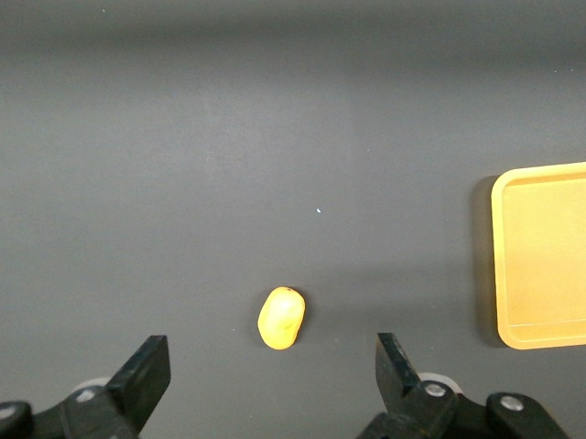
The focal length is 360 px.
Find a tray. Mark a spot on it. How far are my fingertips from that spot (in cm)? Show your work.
Where the fingertips would meet: pixel (273, 357), depth: about 16.4 cm
Tray: pixel (542, 261), depth: about 52.1 cm
Ahead = object depth - fingertip depth = 52.1 - 16.4 = 35.7 cm
Right of the fingertips: about 37.6 cm
Down from the fingertips: about -0.6 cm
Straight-line distance = sqrt(ahead^2 + right^2 + down^2) = sqrt(35.7^2 + 37.6^2 + (-0.6)^2) = 51.9 cm
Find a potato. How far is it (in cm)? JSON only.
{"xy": [281, 318], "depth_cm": 48.8}
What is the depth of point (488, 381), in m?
0.545
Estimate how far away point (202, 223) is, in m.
0.534
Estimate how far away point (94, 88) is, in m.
0.520
